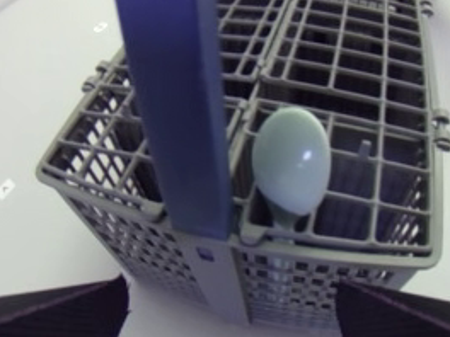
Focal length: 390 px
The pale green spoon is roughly 2.2 cm across.
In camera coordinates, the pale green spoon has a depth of 10.4 cm.
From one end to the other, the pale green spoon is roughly 3.7 cm.
